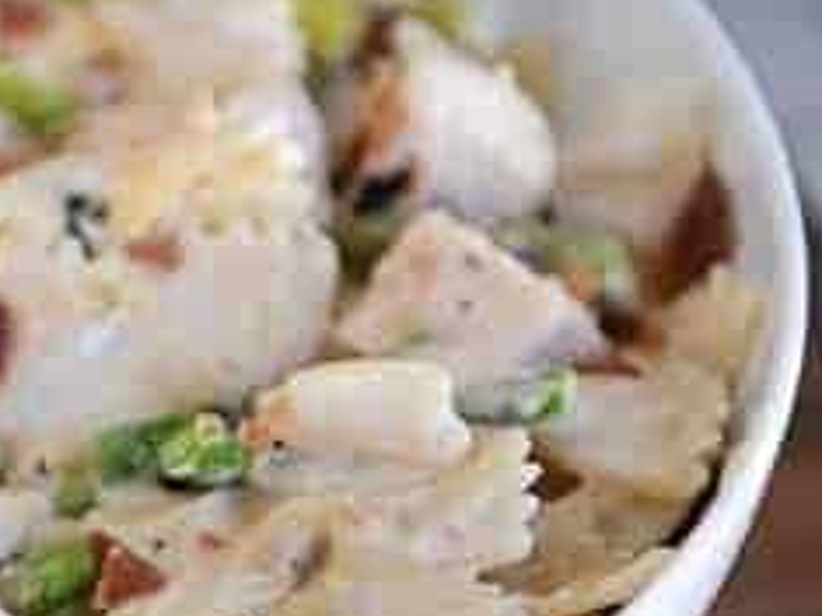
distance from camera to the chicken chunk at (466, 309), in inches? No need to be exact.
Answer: 19 in.
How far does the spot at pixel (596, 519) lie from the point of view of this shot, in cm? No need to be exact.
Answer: 47 cm.
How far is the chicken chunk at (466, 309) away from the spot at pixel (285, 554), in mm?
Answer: 42 mm.
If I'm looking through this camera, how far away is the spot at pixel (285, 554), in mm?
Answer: 455 mm.
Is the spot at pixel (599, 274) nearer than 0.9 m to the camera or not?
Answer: Yes.
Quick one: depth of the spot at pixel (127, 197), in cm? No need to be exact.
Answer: 50 cm.
